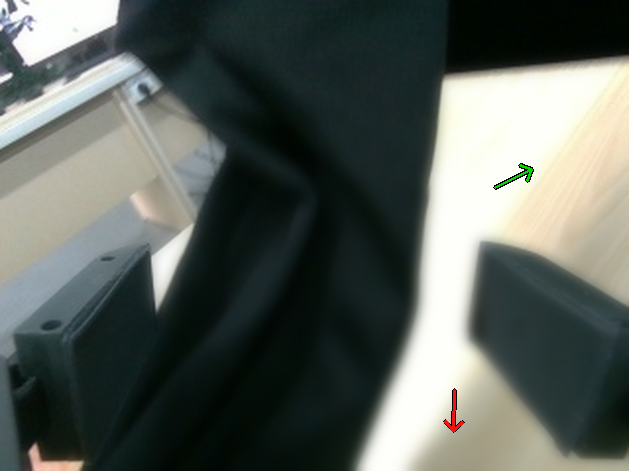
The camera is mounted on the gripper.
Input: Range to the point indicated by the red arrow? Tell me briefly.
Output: Close to 21.1 cm.
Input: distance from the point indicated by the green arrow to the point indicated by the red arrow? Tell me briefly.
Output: Roughly 23.2 cm in a straight line.
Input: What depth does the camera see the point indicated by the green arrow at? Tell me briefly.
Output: About 35.5 cm from the camera.
